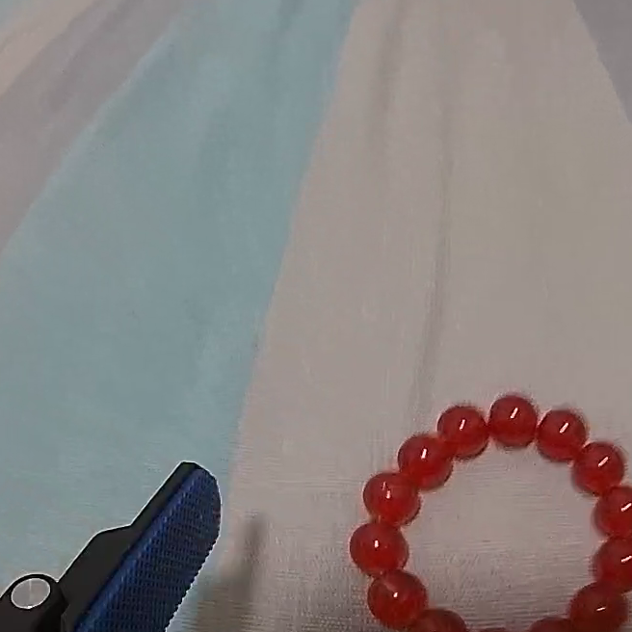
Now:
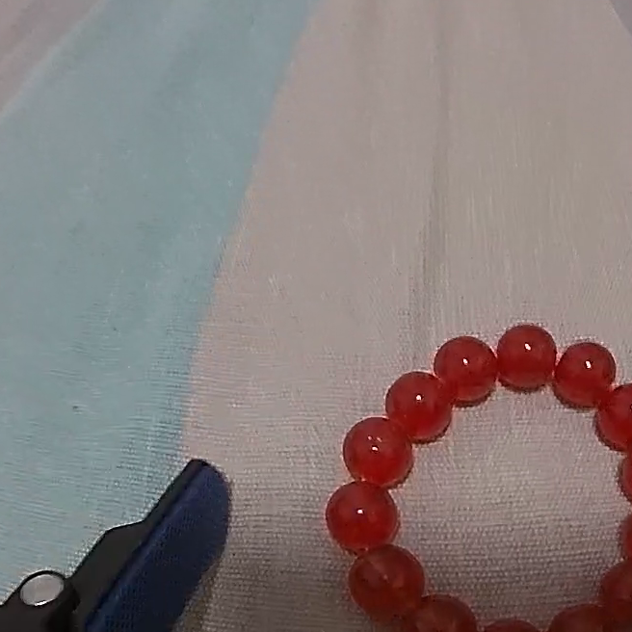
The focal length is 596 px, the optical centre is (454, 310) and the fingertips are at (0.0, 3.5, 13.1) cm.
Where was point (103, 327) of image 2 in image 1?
[156, 395]
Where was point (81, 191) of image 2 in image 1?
[129, 271]
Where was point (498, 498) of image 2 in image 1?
[488, 532]
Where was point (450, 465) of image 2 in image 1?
[449, 507]
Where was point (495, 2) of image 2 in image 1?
[496, 78]
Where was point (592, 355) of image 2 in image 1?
[568, 419]
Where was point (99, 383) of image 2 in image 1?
[156, 443]
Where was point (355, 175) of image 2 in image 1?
[371, 261]
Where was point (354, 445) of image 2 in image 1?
[371, 492]
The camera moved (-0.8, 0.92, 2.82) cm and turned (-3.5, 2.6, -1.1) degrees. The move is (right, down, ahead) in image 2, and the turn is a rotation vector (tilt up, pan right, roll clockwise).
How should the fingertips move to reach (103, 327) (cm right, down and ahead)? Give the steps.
In image 1: (156, 395)
Lens distortion: too large to triangulate
Estimated depth: about 13.9 cm
Right of the camera: about -9.4 cm
Down from the camera: about 0.4 cm
Offset = (right, down, depth) - fingertips = (-9.4, 0.4, 13.9) - (0.0, 3.5, 13.1) = (-9.4, -3.1, 0.8) cm
Is that point where the fingertips would close? no
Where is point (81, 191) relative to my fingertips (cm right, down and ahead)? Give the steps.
In image 1: (129, 271)
Lens distortion: too large to triangulate
Estimated depth: about 17.1 cm
Right of the camera: about -12.7 cm
Down from the camera: about -4.1 cm
Offset = (right, down, depth) - fingertips = (-12.7, -4.1, 17.1) - (0.0, 3.5, 13.1) = (-12.7, -7.6, 4.0) cm
Is that point where the fingertips would close? no
